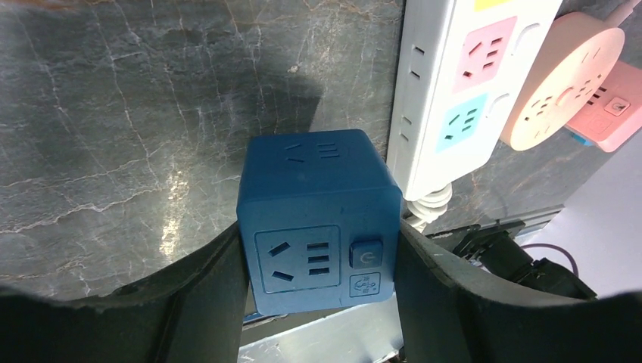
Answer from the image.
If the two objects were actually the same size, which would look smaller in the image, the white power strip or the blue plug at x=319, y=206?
the white power strip
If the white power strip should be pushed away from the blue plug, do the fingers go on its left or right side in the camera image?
left
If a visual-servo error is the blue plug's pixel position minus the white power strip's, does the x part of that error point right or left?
left
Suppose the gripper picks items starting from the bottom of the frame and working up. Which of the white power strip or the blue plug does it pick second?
the white power strip
